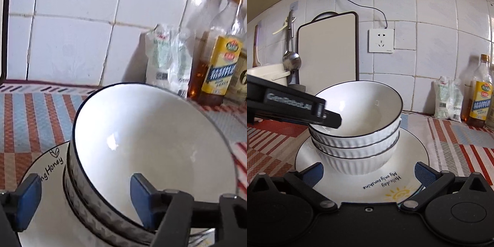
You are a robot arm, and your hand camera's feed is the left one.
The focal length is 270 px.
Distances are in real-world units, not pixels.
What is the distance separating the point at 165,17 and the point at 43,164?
0.409 meters

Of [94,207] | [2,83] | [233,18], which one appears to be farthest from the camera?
[233,18]

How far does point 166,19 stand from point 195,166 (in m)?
0.413

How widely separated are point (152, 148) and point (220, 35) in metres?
0.434

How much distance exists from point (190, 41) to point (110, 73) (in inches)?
7.53

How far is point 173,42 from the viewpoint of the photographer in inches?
21.00

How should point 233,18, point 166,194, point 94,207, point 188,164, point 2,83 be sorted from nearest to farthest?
point 166,194
point 94,207
point 188,164
point 2,83
point 233,18

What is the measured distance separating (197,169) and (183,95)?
0.399m

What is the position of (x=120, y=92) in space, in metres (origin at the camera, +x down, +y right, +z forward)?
(-0.021, -0.002, 0.176)

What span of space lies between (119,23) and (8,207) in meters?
0.455

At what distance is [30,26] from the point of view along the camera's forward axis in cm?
42.6

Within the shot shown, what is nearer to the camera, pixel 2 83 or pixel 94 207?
pixel 94 207

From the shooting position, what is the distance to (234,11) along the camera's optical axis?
1.679ft

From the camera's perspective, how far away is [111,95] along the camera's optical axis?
0.173 meters

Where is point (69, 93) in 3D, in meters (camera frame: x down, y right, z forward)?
(-0.055, -0.098, 0.473)

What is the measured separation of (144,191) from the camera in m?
0.113

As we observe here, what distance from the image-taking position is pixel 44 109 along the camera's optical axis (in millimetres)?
409

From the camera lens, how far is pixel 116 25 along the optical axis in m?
0.485

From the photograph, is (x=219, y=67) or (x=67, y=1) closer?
(x=67, y=1)

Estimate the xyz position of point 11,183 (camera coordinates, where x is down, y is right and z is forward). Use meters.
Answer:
(0.067, -0.121, 0.269)

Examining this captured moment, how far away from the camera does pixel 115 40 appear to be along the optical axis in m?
0.503

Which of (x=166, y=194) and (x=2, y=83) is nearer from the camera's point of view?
(x=166, y=194)

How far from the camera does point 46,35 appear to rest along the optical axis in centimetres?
44.7
